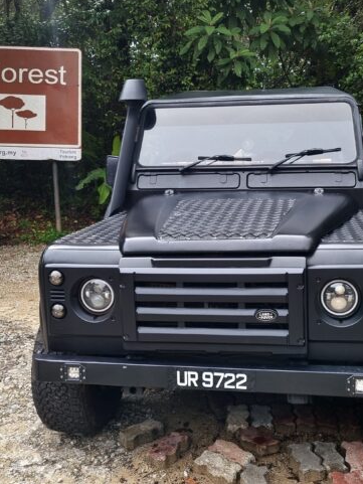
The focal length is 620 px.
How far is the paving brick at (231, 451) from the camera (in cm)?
312.7
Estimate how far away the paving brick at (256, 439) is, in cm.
323.2
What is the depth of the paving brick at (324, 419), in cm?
352.7
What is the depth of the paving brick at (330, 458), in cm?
312.1
